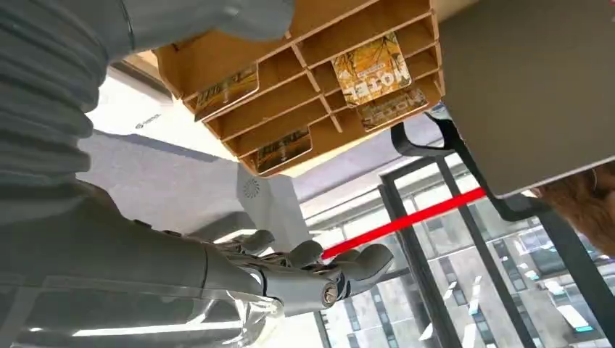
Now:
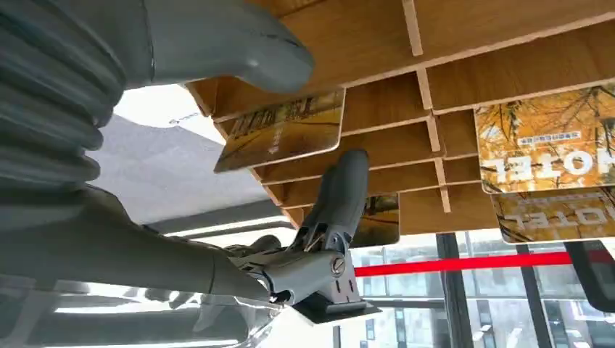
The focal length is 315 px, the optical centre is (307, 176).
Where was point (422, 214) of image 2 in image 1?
[327, 139]
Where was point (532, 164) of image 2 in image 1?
[367, 86]
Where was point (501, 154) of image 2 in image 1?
[352, 84]
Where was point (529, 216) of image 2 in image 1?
[376, 115]
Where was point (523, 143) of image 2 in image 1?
[360, 75]
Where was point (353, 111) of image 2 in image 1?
[266, 76]
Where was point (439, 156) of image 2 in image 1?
[320, 93]
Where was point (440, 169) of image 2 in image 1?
[324, 102]
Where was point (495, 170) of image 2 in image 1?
[351, 94]
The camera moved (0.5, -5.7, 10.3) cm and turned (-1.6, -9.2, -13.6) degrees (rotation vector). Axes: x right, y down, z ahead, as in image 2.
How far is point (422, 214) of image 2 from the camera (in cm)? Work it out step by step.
Same point in image 1: (327, 139)
Lens distortion: small
Without the rotation = (327, 139) rotated by (1.6, 9.2, 13.6) degrees = (388, 141)
Parallax in y = 141 - 214 = -73 px
Pixels from centre = 141 - 176 = -35 px
Depth = (focal length × move down - pixels from centre × move ahead) / parallax = (315 × (-5.7) - (-35) × 10.3) / (-73) = (-1795.5 - (-360.5)) / (-73) = -1435 / (-73) = 19.7 cm
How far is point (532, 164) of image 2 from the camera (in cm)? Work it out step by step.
Same point in image 1: (367, 86)
Lens distortion: small
Without the rotation = (367, 86) rotated by (1.6, 9.2, 13.6) degrees = (444, 96)
Parallax in x = 444 - 532 = -88 px
Pixels from centre = 444 - 307 = 137 px
Depth = (focal length × move right - pixels from centre × move ahead) / parallax = (315 × 0.5 - 137 × 10.3) / (-88) = (157.5 - 1411.1) / (-88) = -1253.6 / (-88) = 14.2 cm
